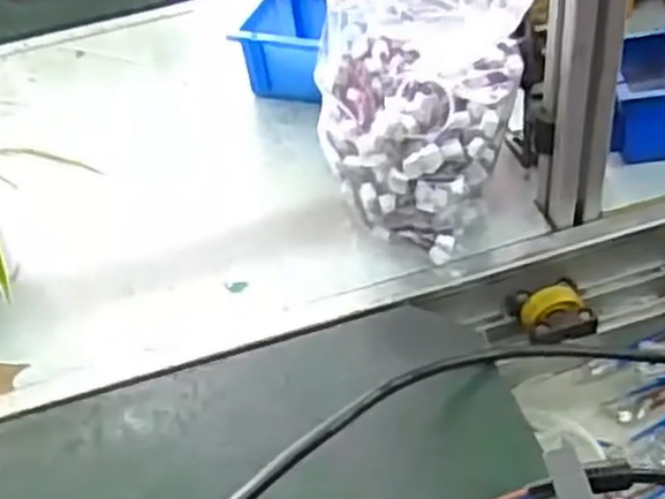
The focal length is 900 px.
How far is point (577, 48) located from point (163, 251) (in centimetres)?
37.1

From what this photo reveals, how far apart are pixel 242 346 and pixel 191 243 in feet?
0.455

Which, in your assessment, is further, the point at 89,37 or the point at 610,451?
the point at 89,37

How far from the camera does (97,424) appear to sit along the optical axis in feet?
2.026

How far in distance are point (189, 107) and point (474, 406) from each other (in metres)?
0.463

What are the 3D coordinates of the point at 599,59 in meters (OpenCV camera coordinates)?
(0.182, -0.129, 0.610)

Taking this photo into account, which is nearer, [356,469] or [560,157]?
[356,469]

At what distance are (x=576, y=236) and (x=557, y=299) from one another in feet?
0.173

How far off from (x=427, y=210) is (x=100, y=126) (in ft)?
1.246

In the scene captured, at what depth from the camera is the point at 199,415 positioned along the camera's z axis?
618 millimetres

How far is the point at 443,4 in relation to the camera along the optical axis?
25.99 inches

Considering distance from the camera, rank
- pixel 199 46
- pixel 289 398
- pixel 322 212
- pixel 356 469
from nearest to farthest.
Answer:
pixel 356 469 < pixel 289 398 < pixel 322 212 < pixel 199 46

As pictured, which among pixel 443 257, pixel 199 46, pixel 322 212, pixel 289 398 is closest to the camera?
pixel 289 398

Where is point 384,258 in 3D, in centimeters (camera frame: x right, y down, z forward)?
(4.0, 0.7, 69.6)

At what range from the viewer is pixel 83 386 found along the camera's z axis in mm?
646

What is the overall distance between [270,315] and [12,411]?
19.5 cm

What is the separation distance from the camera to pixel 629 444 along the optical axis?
651 mm

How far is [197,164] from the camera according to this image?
839mm

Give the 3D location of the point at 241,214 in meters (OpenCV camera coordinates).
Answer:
(-0.079, -0.030, 0.782)

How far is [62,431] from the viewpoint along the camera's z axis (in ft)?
2.026

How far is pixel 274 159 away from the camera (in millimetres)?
830

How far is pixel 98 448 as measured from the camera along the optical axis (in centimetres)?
60.6

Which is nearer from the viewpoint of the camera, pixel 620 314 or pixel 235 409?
pixel 235 409
